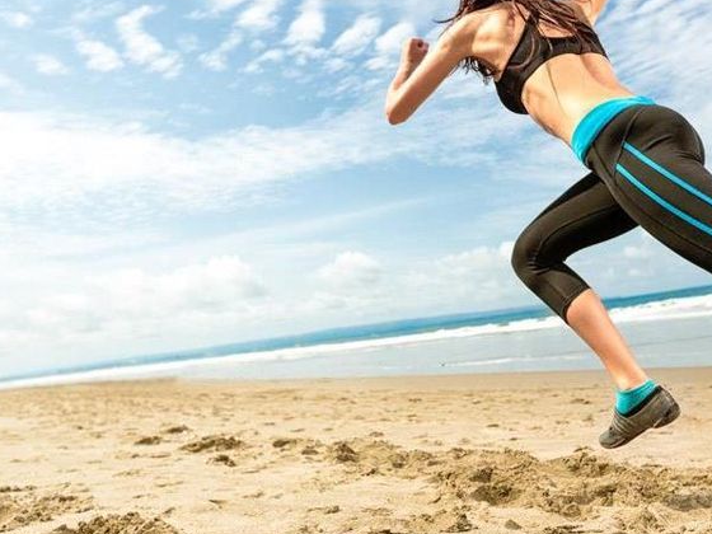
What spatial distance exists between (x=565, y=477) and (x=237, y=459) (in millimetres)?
2145

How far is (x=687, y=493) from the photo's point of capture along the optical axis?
9.54ft

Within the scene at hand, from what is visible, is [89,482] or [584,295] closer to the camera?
[584,295]

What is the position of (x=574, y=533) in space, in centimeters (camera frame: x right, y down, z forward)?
(81, 98, 255)

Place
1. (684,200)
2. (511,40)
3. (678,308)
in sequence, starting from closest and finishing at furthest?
(684,200), (511,40), (678,308)

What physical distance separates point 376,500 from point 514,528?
0.77 m

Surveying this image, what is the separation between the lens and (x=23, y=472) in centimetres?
451

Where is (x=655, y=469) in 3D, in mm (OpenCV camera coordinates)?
(1526, 1022, 3455)

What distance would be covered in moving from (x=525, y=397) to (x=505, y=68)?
6046 mm

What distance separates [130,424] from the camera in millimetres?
7452

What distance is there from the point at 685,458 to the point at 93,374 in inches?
2139

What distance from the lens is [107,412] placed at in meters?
9.32

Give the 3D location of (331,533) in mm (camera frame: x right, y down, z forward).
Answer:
(-78, 1003, 2727)

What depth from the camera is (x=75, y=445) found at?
5.87 m

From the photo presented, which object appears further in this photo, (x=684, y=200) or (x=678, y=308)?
(x=678, y=308)

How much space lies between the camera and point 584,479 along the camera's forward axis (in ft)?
11.0

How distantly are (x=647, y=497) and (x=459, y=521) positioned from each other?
852mm

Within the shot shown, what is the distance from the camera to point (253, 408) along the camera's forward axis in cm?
887

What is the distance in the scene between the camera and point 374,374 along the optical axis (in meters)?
15.3

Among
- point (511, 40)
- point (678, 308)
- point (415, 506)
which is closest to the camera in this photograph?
point (511, 40)

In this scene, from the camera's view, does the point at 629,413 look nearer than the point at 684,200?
No

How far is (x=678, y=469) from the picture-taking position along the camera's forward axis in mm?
3413

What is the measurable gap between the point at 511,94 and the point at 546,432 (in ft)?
11.0
